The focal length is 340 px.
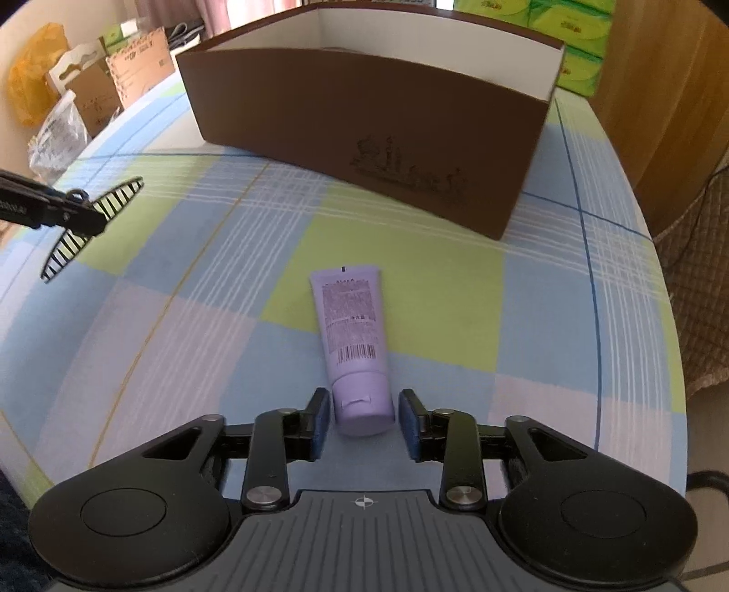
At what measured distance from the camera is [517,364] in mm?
192

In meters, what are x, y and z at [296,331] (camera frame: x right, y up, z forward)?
(-0.041, -0.010, 0.210)

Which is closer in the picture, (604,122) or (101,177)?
(101,177)

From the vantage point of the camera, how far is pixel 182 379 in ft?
0.634

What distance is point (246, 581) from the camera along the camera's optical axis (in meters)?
0.035

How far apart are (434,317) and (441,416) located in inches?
4.71

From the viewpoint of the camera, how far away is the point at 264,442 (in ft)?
0.252

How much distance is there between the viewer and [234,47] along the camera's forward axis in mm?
284

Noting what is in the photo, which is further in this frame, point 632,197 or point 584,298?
point 632,197

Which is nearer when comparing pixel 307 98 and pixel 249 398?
pixel 249 398

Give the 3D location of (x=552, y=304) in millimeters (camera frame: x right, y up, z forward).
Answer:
(132, 7, 212)

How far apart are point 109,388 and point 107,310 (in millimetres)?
72

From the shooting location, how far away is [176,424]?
17.8 centimetres

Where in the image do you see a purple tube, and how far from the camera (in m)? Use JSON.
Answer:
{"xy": [354, 333], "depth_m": 0.153}

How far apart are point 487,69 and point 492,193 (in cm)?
25.6

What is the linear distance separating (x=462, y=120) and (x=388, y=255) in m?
0.106

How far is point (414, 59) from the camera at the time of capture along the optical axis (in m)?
0.359

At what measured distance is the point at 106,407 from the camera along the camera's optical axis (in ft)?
0.597
